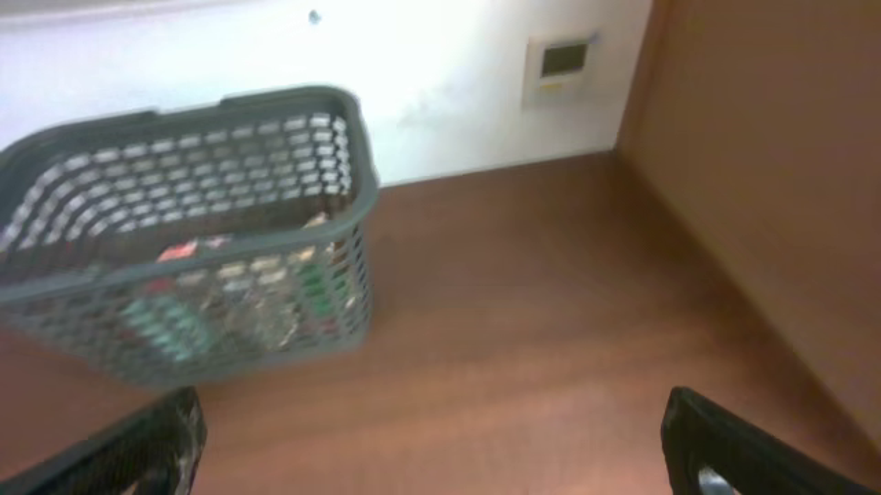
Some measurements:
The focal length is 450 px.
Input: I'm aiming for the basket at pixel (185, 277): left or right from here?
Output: Should be left.
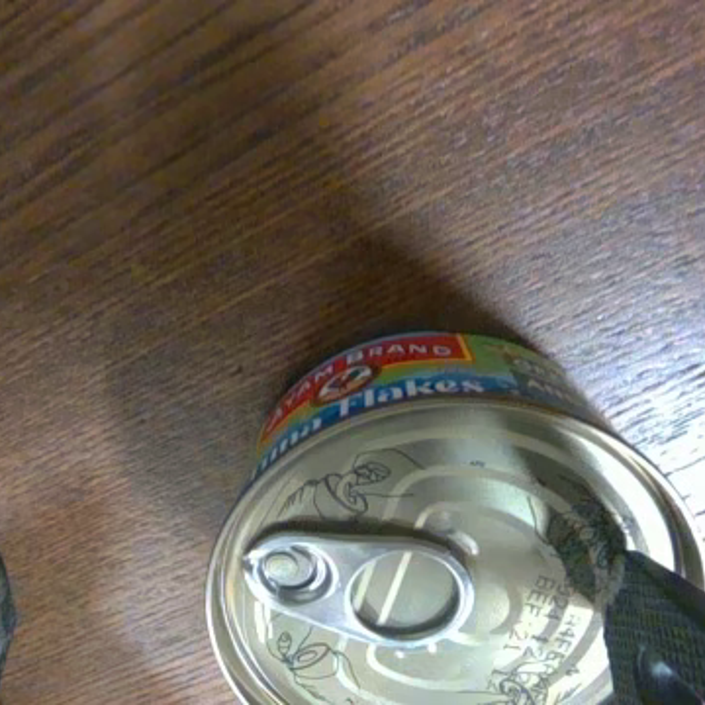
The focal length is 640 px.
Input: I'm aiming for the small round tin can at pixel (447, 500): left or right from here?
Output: Should be right.
